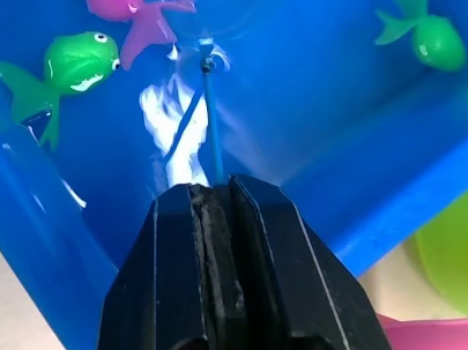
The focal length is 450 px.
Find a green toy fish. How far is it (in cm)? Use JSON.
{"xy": [439, 49], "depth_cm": 17.1}
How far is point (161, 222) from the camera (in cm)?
7.4
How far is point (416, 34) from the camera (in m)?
0.17
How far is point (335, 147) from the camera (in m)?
0.17
